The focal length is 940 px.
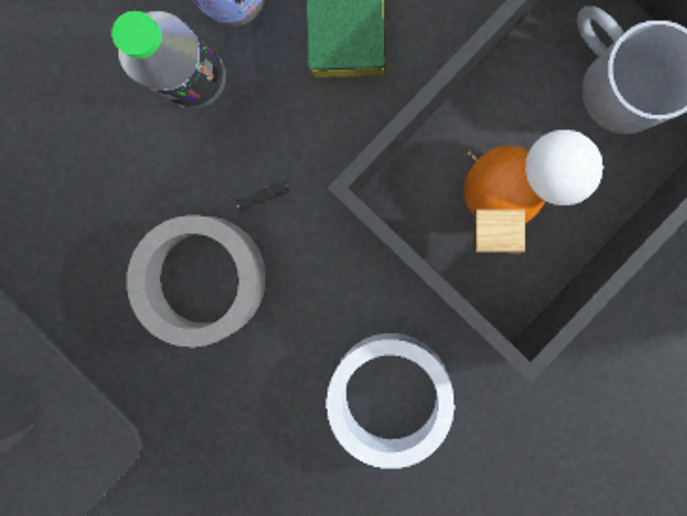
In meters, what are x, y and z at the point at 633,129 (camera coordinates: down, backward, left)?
(-0.103, -0.735, -0.232)

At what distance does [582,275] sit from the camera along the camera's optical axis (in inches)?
29.62

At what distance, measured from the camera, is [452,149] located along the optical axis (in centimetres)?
78.2

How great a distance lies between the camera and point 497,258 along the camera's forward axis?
2.565 ft

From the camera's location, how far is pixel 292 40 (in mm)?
791

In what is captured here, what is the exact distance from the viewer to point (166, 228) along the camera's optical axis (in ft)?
2.475

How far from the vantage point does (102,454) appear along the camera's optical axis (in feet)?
2.630

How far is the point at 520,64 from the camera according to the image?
77.6cm

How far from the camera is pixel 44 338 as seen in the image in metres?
0.803

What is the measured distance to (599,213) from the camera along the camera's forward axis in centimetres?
77.5
